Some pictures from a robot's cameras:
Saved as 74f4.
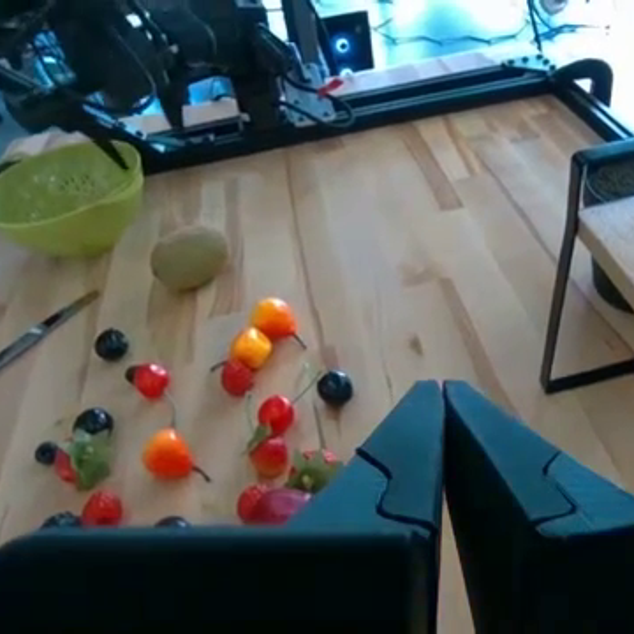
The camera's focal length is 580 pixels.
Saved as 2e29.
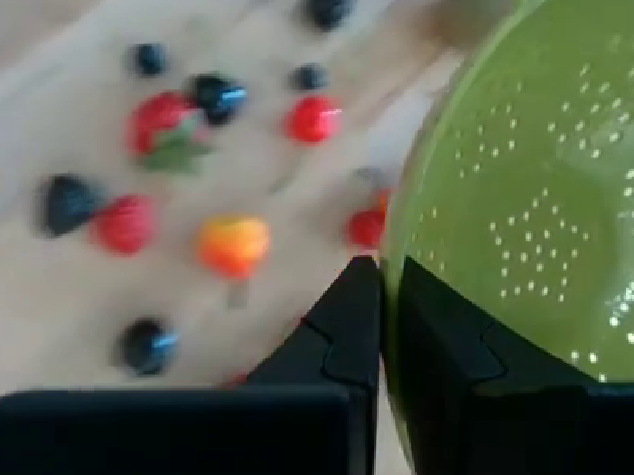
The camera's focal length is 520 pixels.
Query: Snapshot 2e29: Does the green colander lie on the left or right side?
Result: Right.
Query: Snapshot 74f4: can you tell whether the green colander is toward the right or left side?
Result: Left.
